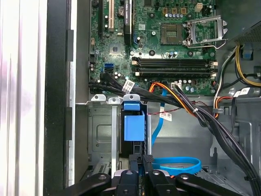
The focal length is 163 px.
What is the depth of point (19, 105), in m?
0.325
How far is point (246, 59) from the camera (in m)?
0.326
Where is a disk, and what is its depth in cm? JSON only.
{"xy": [134, 126], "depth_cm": 16.7}
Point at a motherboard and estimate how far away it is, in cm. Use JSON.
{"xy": [162, 40], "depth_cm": 31.3}
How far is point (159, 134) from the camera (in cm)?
32.5
